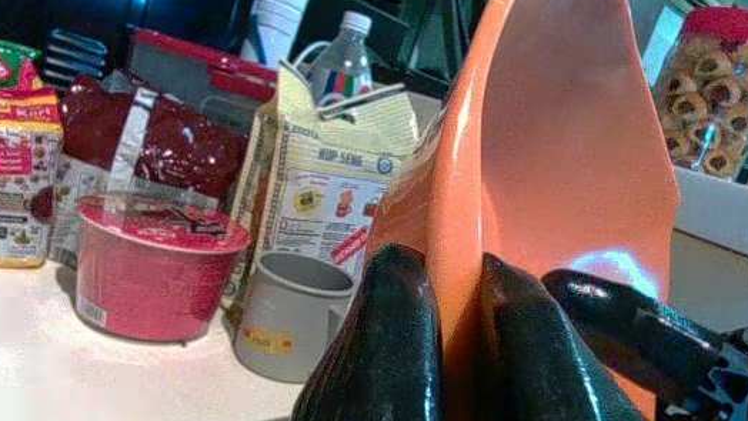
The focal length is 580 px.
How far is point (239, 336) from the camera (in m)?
0.452
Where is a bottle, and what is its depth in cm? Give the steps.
Pixel: (340, 72)
Opposite edges: (315, 59), (367, 58)
Size in the image = sqrt((367 - 315)^2 + (59 - 58)^2) = 52 px
Physical size ≈ 5.2 cm
Depth = focal length * physical size / size in the image = 580 * 5.2 / 52 = 58.0 cm
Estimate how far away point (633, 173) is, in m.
0.244
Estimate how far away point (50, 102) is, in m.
0.462
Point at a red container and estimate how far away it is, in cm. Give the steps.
Pixel: (156, 257)
Opposite edges: (78, 257), (226, 282)
Size in the image = sqrt((226 - 78)^2 + (282 - 257)^2) = 150 px
Physical size ≈ 10.6 cm
Depth = focal length * physical size / size in the image = 580 * 10.6 / 150 = 41.0 cm
